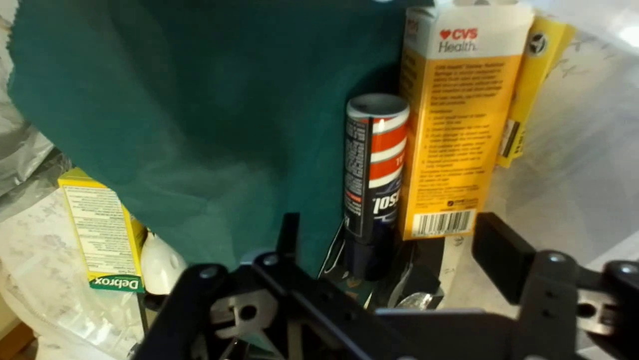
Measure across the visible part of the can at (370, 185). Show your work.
Physical size ~ 3.4 cm
Endpoints: (344, 184), (399, 188)
Apparent size = sqrt((399 - 344)**2 + (188 - 184)**2) = 55 px
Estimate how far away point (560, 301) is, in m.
0.089
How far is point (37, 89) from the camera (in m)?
0.152
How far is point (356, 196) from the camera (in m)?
0.230
